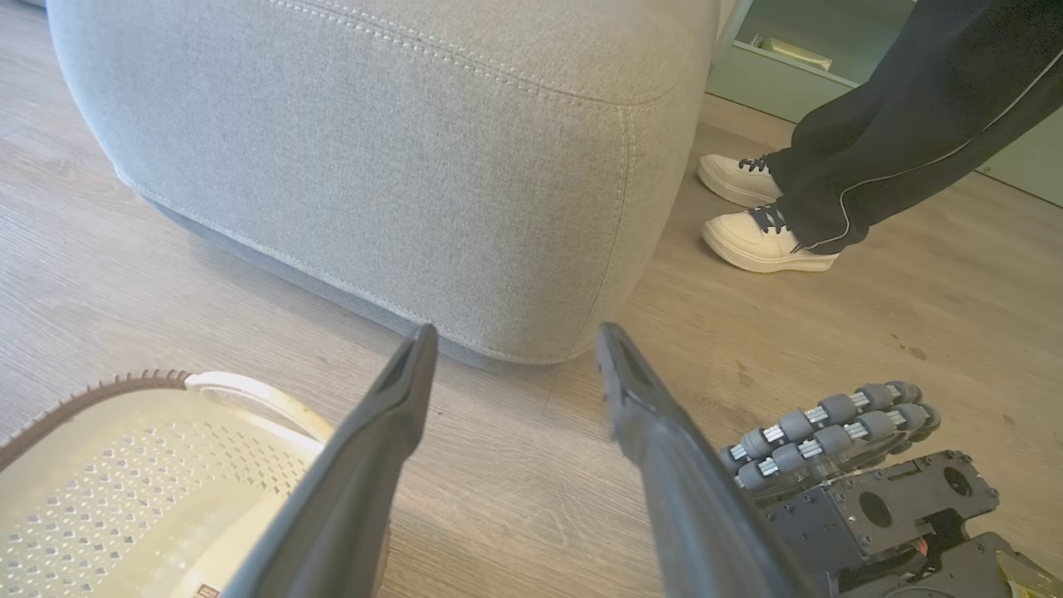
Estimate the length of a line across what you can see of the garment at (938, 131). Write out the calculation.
Actual size: about 20.0 cm
Edges: (884, 57), (968, 172)
Size in pixels = sqrt((968 - 884)^2 + (172 - 57)^2) = 142 px
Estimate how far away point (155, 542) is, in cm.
30.1
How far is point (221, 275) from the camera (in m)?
0.505
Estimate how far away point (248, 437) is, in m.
0.281
